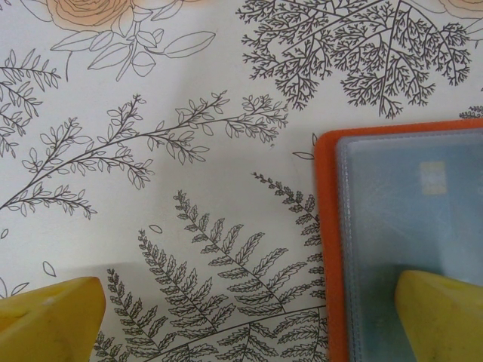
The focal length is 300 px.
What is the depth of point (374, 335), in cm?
9.7
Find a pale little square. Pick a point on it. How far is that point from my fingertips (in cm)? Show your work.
Where the fingertips would meet: at (249, 289), depth ≈ 9.4 cm
Pale little square: at (432, 177), depth ≈ 9.2 cm
Ahead = object depth - fingertip depth = 9.2 - 9.4 = -0.2 cm
Right of the fingertips ≈ 5.8 cm
Down from the fingertips ≈ -3.6 cm
Distance = √(ahead² + right² + down²) = √((-0.2)² + 5.8² + (-3.6)²) = 6.8 cm
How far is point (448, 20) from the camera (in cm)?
10.7
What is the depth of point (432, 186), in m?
0.092
